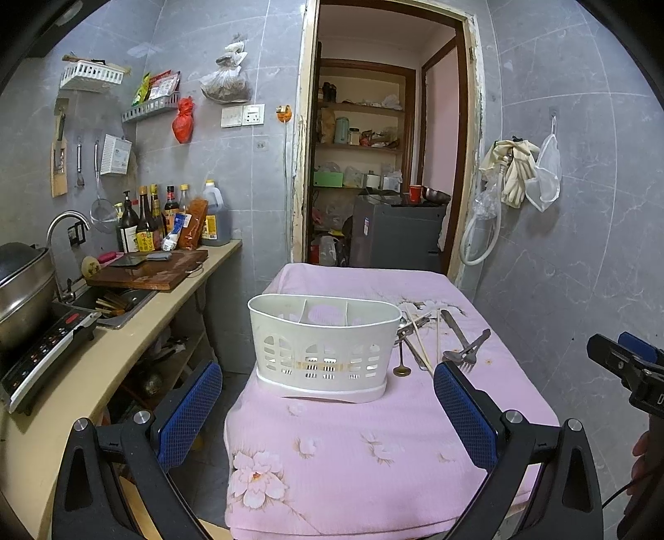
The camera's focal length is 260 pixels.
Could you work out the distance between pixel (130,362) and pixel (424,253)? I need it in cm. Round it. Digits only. 145
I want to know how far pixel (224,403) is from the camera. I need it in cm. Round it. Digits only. 109
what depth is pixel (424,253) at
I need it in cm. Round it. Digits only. 142
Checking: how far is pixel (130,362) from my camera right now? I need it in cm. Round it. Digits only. 34
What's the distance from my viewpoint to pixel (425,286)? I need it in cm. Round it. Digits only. 68
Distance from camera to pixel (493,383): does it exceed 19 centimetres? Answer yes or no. Yes
